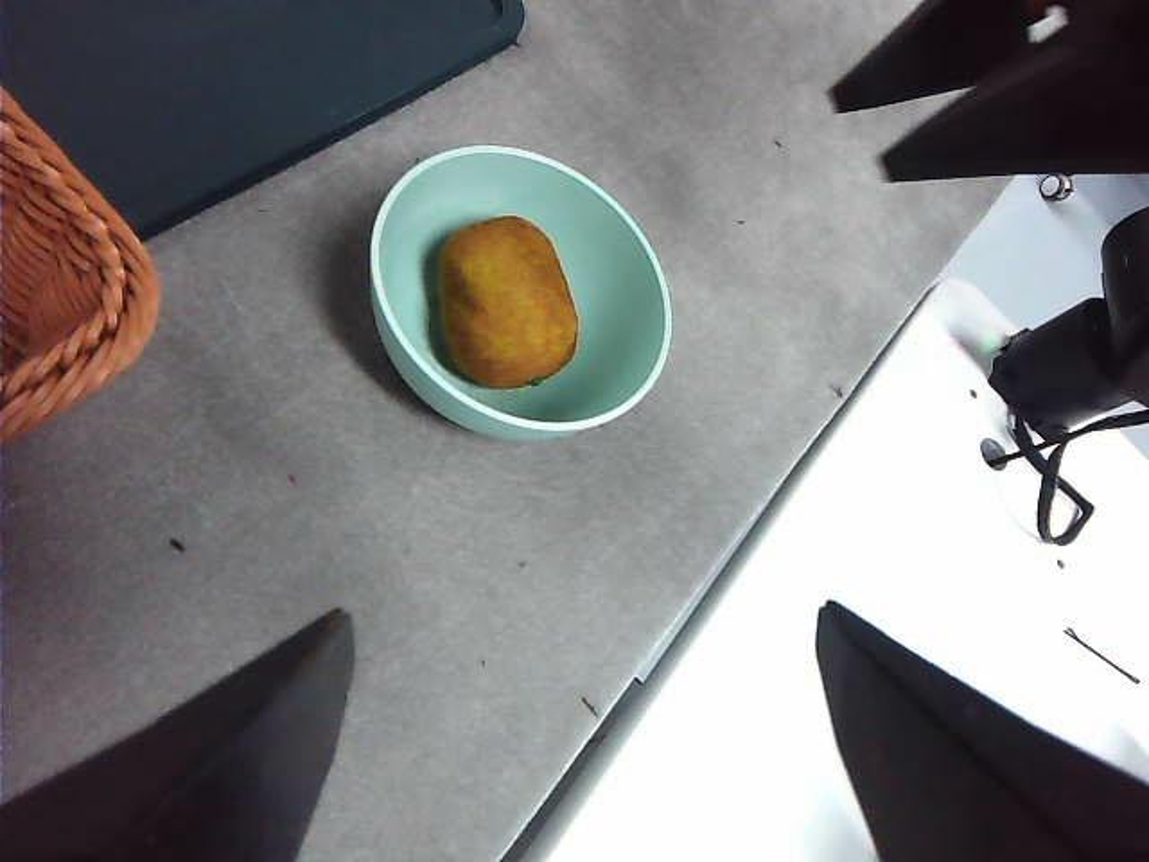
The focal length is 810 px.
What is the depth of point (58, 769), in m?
0.24
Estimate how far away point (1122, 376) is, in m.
0.42
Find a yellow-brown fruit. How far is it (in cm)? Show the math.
Pixel: (508, 300)
Edge pixels: (482, 222), (525, 385)
Size in pixels = sqrt((525 - 482)^2 + (385 - 222)^2) = 169 px
Physical size ≈ 6.8 cm
Distance from the camera = focal length * physical size / size in pixels = 810 * 6.8 / 169 = 32.6 cm
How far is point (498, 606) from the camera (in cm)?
31.3
